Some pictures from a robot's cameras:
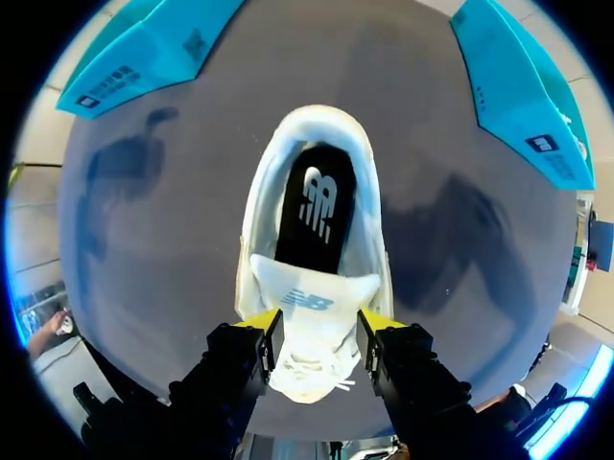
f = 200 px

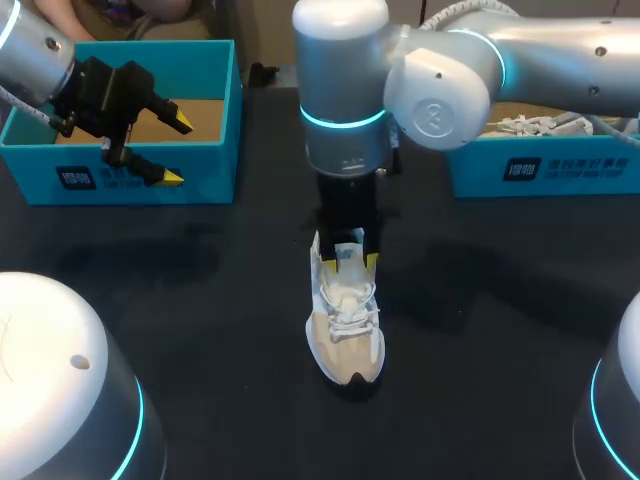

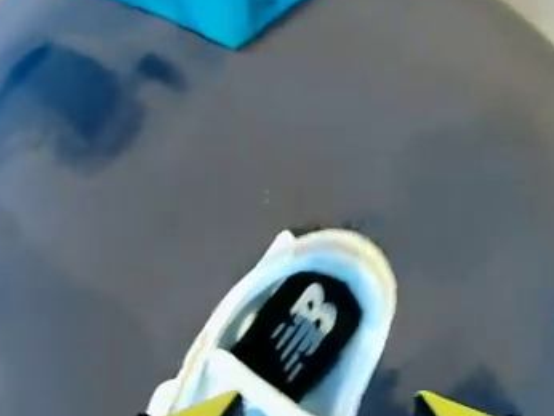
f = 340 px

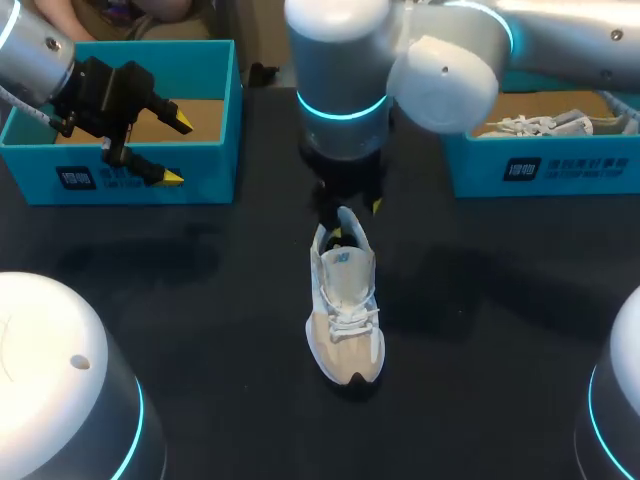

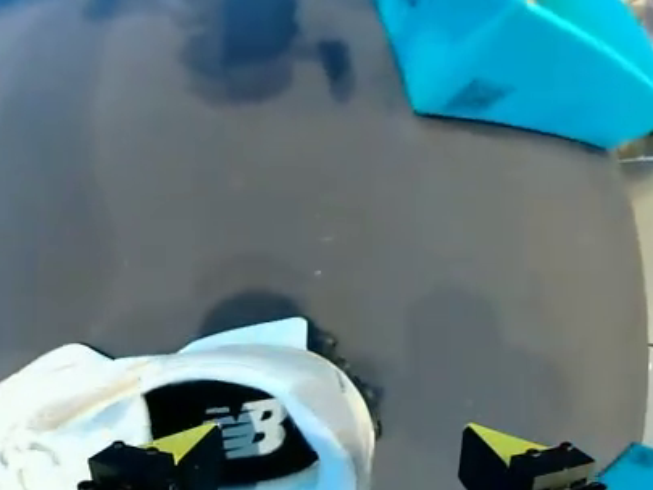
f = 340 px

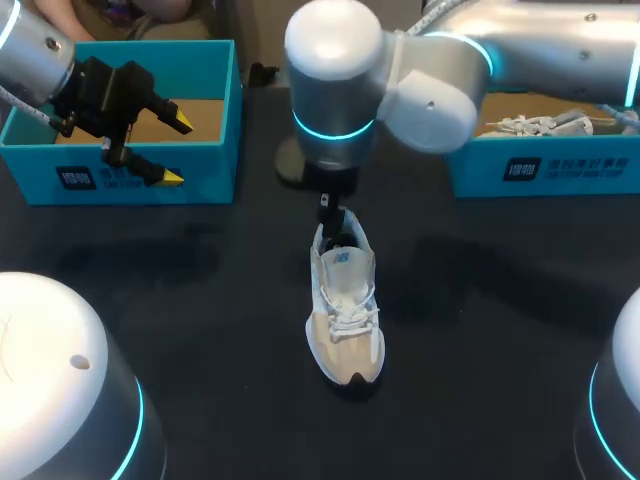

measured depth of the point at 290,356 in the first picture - 13.8 cm.
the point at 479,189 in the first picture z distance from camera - 20.9 cm.
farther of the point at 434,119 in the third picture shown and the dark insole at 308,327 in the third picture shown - The point at 434,119 in the third picture shown.
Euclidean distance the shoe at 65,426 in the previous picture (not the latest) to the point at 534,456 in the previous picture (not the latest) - 15.7 cm.
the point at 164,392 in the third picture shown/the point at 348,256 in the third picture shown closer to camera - The point at 348,256 in the third picture shown.
